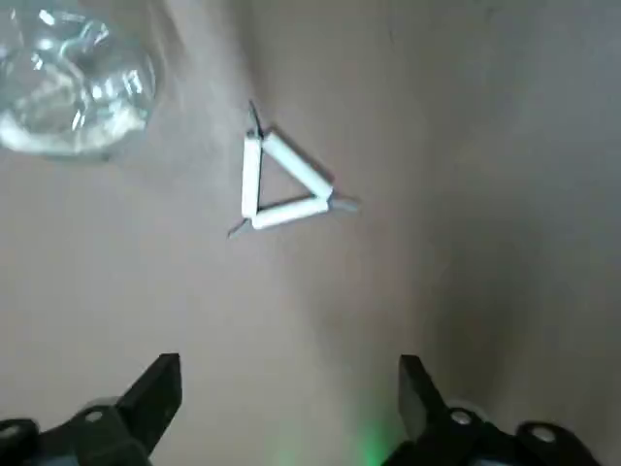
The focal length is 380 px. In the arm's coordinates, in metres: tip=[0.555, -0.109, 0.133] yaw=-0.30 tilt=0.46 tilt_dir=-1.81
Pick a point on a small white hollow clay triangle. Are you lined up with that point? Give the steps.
Small white hollow clay triangle: pixel (282, 187)
Going straight down, the gripper lands at: (297, 207)
Error right in the picture ~ -0.010 m
Error up in the picture ~ 0.013 m
Picture right, in the arm's axes = (cos(yaw), sin(yaw)) = (cos(-0.30), sin(-0.30)) = (0.955, -0.296)
Picture up, in the arm's axes = (-sin(yaw), cos(yaw)) = (0.296, 0.955)
Move = error right * picture right + error up * picture up = -0.010 * (0.955, -0.296) + 0.013 * (0.296, 0.955) = (-0.006, 0.015) m
New position = tip + move = (0.555, -0.109) + (-0.006, 0.015) = (0.549, -0.094) m
Length of the move = sqrt((-0.006)**2 + 0.015**2) = 0.016 m
Lined up (within 0.02 m)? 0.016 < 0.02, so yes
